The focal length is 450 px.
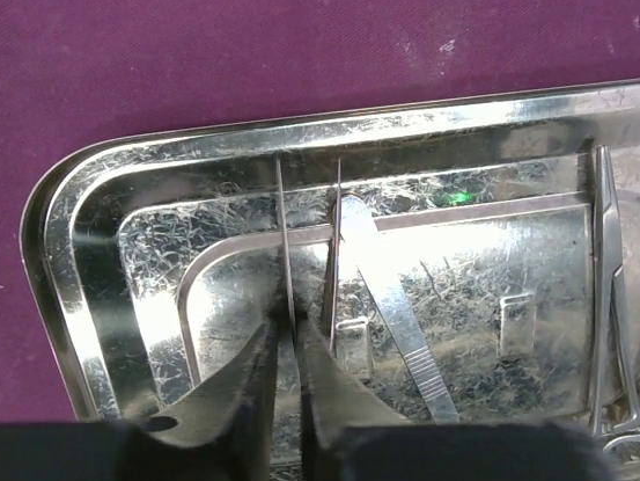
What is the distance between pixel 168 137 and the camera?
128mm

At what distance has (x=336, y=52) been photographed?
0.423 ft

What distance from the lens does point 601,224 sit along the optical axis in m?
0.155

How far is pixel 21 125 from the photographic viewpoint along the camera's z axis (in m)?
0.124

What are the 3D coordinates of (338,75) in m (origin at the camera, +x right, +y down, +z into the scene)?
(0.005, -0.047, 0.131)

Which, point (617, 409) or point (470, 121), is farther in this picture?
point (617, 409)

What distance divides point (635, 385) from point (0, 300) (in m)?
0.233

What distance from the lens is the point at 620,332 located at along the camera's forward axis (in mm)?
170

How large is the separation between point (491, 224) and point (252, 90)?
0.287 ft

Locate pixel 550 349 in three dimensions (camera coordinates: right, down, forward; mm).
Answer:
(87, 41, 169)

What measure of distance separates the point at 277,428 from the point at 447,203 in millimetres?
102

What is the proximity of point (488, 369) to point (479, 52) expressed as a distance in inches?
4.34

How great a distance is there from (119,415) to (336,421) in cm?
11.7

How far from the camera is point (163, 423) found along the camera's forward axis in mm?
70

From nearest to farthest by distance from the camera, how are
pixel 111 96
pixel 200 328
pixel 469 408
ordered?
pixel 111 96 → pixel 200 328 → pixel 469 408

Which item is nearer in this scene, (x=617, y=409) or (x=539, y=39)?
(x=539, y=39)

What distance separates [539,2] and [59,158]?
0.146m

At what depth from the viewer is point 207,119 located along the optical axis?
131 mm

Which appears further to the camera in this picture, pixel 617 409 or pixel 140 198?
pixel 617 409

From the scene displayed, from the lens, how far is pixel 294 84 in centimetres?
13.0

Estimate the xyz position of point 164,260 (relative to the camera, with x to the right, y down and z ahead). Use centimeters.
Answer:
(-4.9, 0.6, 14.1)

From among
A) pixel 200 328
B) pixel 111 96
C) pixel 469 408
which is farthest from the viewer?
pixel 469 408

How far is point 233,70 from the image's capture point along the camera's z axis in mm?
127
